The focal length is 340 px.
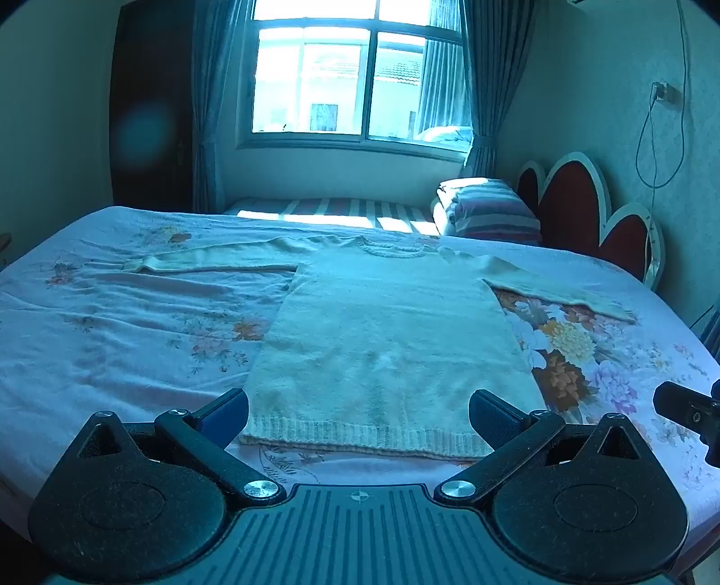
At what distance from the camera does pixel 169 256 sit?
2.138 ft

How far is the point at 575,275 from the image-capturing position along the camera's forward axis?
0.75 metres

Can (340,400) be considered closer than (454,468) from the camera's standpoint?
No

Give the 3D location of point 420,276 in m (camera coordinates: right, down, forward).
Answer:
(0.117, -0.072, 0.663)

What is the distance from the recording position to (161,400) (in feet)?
1.15

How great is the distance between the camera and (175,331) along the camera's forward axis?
0.46 metres

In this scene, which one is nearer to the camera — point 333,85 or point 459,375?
point 459,375

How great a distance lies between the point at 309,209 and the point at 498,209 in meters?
1.12

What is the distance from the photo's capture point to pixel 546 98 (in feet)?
5.40

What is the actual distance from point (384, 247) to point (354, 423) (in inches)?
19.95

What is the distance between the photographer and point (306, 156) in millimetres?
2097

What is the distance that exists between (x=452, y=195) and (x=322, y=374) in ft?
5.48

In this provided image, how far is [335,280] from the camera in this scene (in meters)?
0.61

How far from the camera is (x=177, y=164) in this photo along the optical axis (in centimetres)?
204.0

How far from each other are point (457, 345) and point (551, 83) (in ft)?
7.13

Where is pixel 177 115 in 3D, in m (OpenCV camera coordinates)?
(-1.310, -1.415, 1.846)

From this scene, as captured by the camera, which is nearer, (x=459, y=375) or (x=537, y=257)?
(x=459, y=375)
